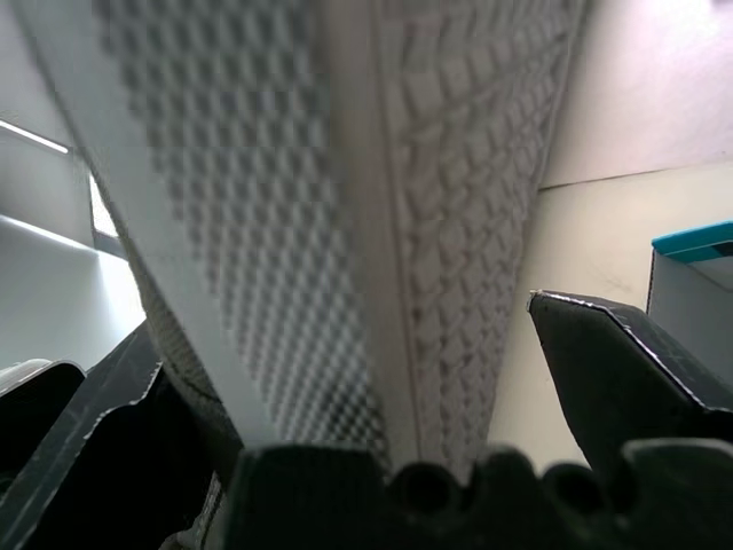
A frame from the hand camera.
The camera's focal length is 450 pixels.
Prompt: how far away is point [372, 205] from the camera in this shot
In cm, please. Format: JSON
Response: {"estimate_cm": 4.3}

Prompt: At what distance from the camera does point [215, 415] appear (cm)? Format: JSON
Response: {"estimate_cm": 6.1}

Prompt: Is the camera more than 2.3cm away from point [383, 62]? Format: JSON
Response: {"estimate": true}

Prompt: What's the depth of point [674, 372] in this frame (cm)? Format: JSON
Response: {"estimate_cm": 6.0}

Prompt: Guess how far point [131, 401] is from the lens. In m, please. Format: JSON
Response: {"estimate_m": 0.058}

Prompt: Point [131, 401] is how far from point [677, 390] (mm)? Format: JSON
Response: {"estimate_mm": 71}

